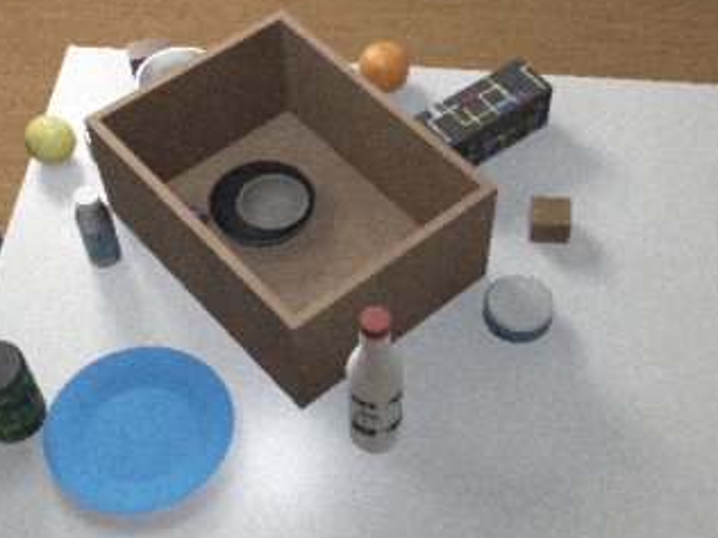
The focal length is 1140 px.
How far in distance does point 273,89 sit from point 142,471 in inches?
22.11

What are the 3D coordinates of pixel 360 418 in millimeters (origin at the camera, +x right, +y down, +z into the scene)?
(1, 163, 1235)

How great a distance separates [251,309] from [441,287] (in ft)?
0.81

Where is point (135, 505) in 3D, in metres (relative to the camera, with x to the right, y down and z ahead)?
(-0.242, 0.256, 1.237)

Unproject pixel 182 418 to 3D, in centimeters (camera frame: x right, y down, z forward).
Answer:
(-20.2, 17.3, 131.7)

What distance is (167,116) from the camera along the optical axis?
145.0 cm

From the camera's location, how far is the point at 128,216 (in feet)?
4.78

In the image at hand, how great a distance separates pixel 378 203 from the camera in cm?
150.7

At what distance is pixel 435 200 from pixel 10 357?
1.744 feet

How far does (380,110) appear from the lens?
139.6cm

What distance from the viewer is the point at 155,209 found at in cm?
134.3

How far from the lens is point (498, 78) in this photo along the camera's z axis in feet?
5.06

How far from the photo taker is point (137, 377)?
1.34 metres

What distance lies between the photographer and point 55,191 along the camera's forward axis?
1.53m

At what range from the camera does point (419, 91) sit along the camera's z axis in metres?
1.63

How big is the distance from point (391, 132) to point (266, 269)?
0.23 meters
